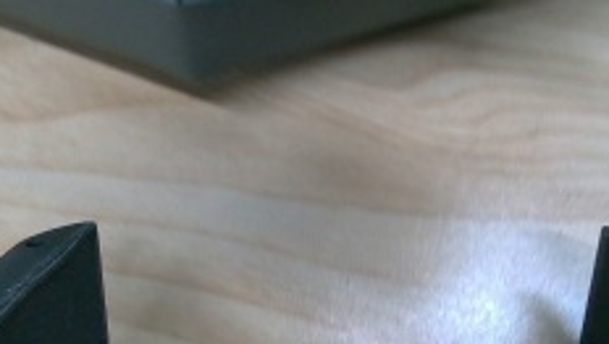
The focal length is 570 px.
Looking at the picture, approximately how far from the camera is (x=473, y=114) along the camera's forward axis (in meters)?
0.150

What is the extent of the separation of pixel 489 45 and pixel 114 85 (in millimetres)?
104

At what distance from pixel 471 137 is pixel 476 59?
2.6cm

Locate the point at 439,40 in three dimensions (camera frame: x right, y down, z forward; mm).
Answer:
(38, -36, 163)

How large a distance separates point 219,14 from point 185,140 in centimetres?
4.2

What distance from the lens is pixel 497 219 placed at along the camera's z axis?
0.445 ft

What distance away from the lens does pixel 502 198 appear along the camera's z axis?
0.138m

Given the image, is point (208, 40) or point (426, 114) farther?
point (426, 114)

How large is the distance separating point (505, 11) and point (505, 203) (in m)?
0.063

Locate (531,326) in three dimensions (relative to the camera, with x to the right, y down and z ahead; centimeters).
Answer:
(4.9, 3.4, 12.3)

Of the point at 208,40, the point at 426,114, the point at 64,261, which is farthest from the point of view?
the point at 426,114

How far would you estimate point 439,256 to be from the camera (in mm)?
131

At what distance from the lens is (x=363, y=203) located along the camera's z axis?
137mm

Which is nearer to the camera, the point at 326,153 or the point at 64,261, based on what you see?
the point at 64,261

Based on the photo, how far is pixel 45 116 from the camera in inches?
5.90

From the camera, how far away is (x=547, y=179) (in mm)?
141

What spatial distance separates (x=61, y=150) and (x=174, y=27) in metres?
0.054

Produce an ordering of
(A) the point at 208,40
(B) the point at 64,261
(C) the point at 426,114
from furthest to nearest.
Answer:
(C) the point at 426,114, (A) the point at 208,40, (B) the point at 64,261

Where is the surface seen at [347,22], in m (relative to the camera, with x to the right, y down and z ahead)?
(0.010, -0.034, 0.134)

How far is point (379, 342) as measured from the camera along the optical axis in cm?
12.1

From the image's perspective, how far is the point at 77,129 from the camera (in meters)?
0.148

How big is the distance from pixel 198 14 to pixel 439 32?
80mm
